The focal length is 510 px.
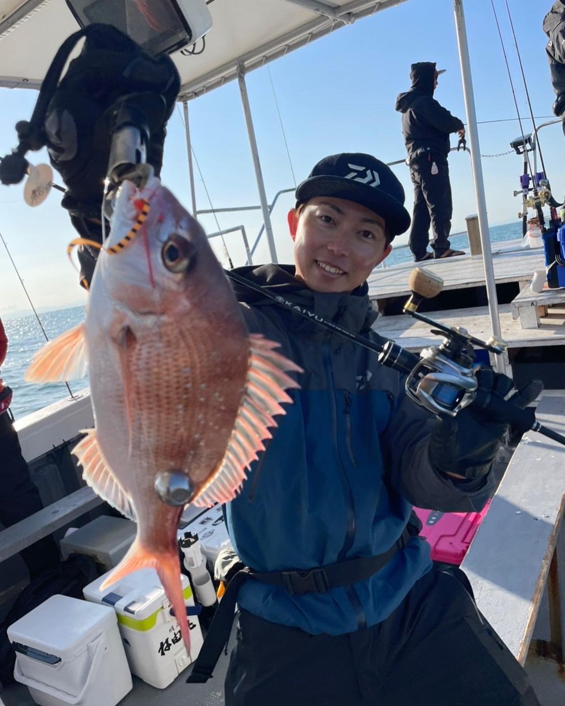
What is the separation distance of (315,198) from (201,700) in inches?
107

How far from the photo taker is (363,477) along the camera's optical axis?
193 cm

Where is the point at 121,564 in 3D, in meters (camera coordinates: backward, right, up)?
(-1.31, -0.42, -0.54)

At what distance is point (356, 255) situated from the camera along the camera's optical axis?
80.4 inches

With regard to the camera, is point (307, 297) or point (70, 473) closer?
point (307, 297)

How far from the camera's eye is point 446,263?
775cm

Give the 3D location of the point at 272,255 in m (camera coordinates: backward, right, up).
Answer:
(-6.60, -0.12, 1.27)

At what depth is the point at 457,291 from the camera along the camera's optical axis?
21.0 feet

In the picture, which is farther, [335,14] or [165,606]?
[335,14]

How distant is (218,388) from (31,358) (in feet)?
1.66

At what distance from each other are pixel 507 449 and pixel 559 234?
2.00m

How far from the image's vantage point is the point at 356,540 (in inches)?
73.9

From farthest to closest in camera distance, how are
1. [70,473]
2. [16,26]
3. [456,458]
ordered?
1. [70,473]
2. [16,26]
3. [456,458]

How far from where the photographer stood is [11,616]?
131 inches

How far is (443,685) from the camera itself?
6.00 ft

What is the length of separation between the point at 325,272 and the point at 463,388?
769mm

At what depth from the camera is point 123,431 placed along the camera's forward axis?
4.20ft

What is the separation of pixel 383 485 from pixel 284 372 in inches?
33.0

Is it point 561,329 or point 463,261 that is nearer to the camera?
point 561,329

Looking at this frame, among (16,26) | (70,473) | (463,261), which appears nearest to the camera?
(16,26)

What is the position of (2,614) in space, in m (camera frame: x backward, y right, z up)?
(-3.68, -2.02, -1.89)

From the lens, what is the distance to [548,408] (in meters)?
4.23

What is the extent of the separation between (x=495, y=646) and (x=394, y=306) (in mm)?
5152
